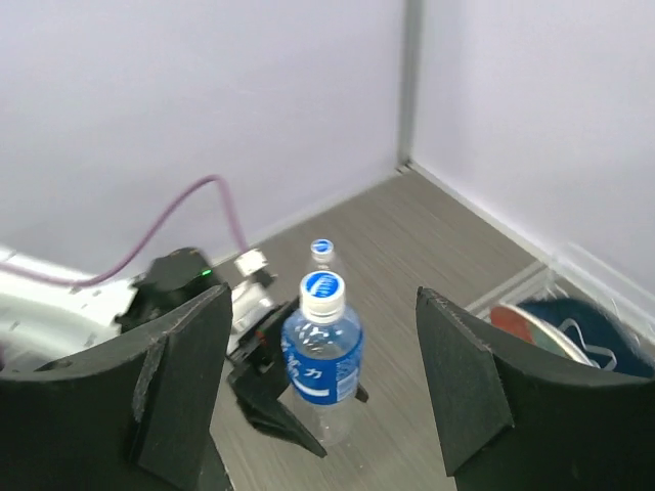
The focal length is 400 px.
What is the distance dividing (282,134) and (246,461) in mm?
616

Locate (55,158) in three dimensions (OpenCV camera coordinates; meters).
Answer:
(-0.449, -0.143, 0.652)

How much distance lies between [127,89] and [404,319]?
2.023 ft

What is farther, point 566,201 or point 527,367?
point 566,201

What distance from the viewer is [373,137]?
99.0 cm

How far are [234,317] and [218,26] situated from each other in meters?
0.55

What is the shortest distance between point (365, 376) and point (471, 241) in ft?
1.23

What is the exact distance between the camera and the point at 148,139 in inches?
28.04

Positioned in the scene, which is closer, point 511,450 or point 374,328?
point 511,450

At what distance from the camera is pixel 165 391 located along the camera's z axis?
8.9 cm

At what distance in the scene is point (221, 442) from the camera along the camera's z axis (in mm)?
623

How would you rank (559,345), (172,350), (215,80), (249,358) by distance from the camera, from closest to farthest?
1. (172,350)
2. (249,358)
3. (559,345)
4. (215,80)

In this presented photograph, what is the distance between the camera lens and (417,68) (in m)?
0.92

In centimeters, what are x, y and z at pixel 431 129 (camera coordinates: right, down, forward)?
(25.8, -29.1, 100.8)

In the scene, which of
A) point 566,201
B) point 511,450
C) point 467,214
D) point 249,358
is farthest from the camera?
point 467,214

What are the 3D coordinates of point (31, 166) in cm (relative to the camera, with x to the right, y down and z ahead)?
(-48.1, -12.7, 64.1)

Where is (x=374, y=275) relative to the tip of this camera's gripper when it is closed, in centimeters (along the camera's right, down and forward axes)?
(9.4, 4.4, 66.5)

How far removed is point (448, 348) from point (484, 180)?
0.90 m

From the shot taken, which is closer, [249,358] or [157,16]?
[249,358]

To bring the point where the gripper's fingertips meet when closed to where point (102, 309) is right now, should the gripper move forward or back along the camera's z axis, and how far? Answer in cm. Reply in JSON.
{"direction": "forward", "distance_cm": 26.8}

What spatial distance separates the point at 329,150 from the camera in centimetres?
94.4

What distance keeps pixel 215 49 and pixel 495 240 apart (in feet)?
2.16

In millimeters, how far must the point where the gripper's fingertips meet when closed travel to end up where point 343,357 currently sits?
157

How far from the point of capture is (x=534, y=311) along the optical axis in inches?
26.57

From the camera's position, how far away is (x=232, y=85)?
0.73 meters

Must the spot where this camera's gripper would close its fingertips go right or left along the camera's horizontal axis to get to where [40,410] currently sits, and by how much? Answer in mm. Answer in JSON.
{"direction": "left", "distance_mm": 35}

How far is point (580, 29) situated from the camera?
1.989 ft
